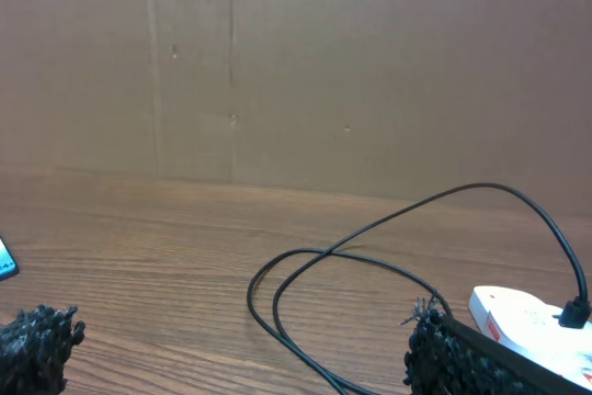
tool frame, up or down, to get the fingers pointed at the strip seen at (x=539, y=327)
Down.
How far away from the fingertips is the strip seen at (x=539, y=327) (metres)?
About 0.294 meters.
